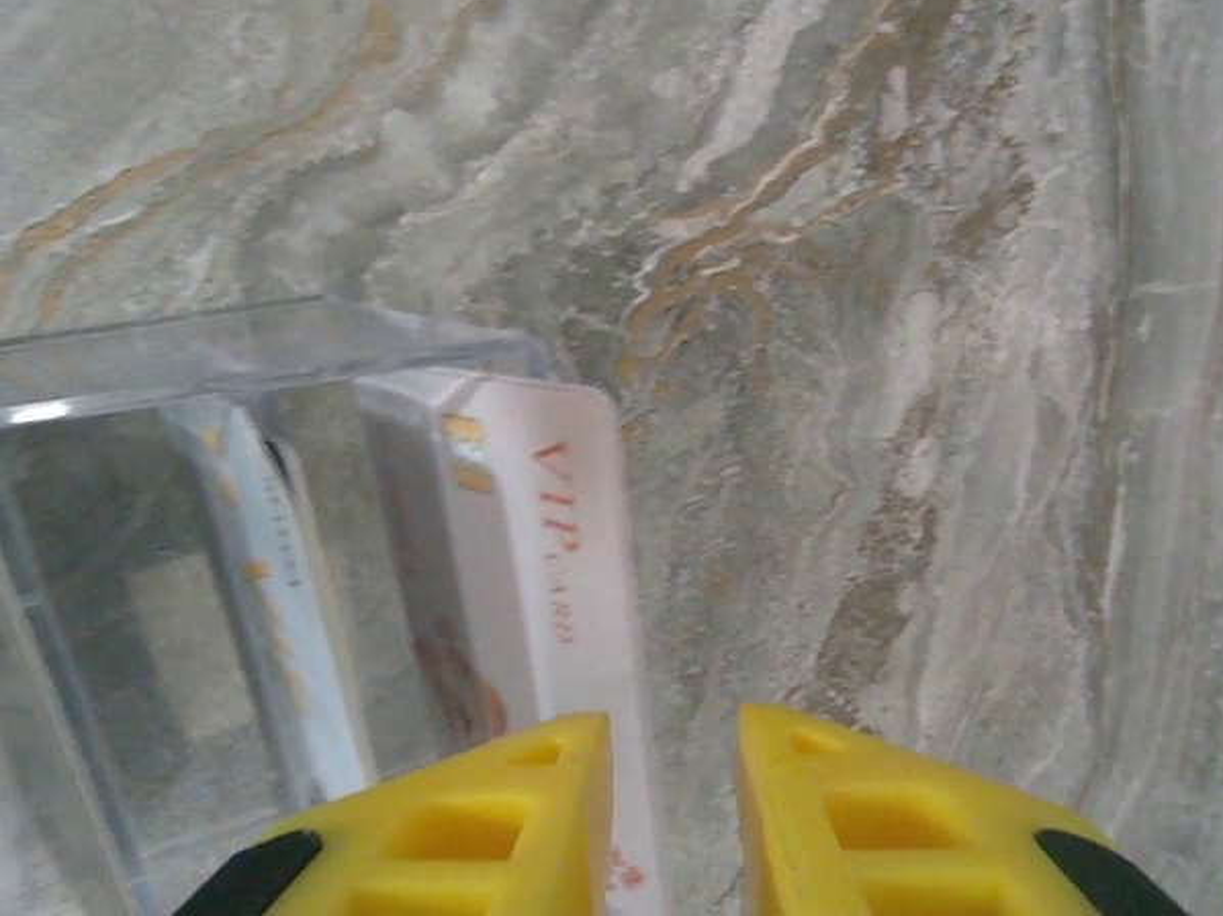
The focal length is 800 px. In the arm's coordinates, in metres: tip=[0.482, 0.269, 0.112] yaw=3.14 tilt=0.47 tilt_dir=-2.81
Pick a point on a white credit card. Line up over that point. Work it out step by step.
White credit card: at (542, 551)
Spot straight below the gripper: (612, 659)
Offset right in the picture ≈ -0.006 m
Offset up in the picture ≈ 0.013 m
Picture right, in the arm's axes = (cos(yaw), sin(yaw)) = (cos(3.14), sin(3.14)) = (-1.000, 0.002)
Picture up, in the arm's axes = (-sin(yaw), cos(yaw)) = (-0.002, -1.000)
Move = offset right * picture right + offset up * picture up = -0.006 * (-1.000, 0.002) + 0.013 * (-0.002, -1.000) = (0.006, -0.013) m
Target = tip + move = (0.482, 0.269) + (0.006, -0.013) = (0.488, 0.256) m
Distance to move = sqrt(0.006^2 + (-0.013)^2) = 0.014 m
Lined up before moving (within 0.02 m)? 0.014 < 0.02, so yes
